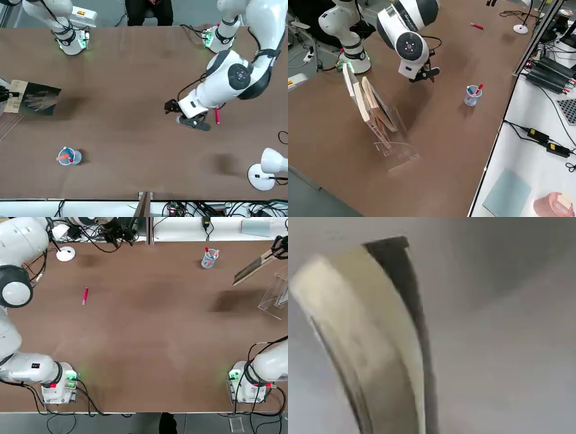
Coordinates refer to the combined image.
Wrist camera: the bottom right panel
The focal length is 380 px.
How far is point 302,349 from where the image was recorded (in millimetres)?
755

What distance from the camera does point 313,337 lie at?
71.0 cm

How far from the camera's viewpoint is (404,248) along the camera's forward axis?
6.40 inches

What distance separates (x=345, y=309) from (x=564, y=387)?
0.542 metres

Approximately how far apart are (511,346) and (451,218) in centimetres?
22.2

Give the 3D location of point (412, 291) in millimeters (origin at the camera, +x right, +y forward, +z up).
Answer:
(-8, 152, 13)

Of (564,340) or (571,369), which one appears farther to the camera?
(571,369)

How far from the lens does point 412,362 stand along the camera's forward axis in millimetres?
132

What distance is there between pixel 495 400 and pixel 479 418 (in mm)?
87

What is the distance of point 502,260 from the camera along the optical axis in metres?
0.459

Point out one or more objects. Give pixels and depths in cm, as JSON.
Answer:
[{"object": "book", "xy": [373, 377], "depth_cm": 12.4}]

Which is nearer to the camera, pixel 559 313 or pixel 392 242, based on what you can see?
pixel 392 242

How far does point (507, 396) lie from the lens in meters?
0.663

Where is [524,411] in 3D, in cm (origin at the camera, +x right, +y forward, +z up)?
(16.9, 68.3, -15.8)

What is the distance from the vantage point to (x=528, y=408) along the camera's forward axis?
0.669 metres

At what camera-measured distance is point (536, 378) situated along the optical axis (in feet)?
1.975

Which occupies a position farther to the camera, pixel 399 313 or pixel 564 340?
pixel 564 340
